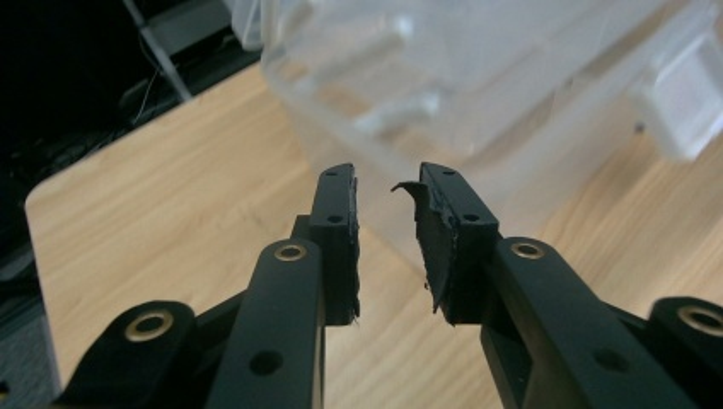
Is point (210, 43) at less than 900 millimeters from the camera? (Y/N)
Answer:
N
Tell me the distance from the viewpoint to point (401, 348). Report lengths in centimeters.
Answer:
21.2 centimeters
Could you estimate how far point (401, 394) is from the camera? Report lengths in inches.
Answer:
7.8 inches
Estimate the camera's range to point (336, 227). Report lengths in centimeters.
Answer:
8.2 centimeters
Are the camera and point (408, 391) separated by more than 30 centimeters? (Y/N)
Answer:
N
